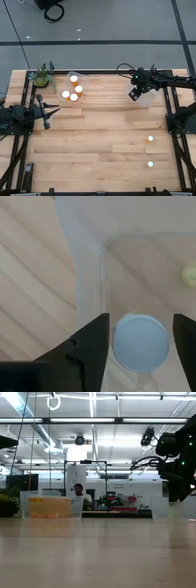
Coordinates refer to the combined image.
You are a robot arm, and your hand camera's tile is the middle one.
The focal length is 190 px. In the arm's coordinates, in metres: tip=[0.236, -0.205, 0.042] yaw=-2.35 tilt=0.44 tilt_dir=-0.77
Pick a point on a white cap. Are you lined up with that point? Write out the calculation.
White cap: at (140, 343)
Where the gripper would land: (144, 319)
Gap right in the image ≈ -0.004 m
Gap up in the image ≈ -0.009 m
Image right, in the arm's axes = (cos(yaw), sin(yaw)) = (cos(-2.35), sin(-2.35)) = (-0.703, -0.711)
Image up, in the arm's axes = (-sin(yaw), cos(yaw)) = (0.711, -0.703)
Move = gap right * image right + gap up * image up = -0.004 * (-0.703, -0.711) + (-0.009) * (0.711, -0.703) = (-0.004, 0.009) m
Goal = tip + move = (0.236, -0.205) + (-0.004, 0.009) = (0.232, -0.196) m
Length of the move = sqrt((-0.004)^2 + 0.009^2) = 0.010 m
Lined up (within 0.02 m)? 0.010 < 0.02, so yes
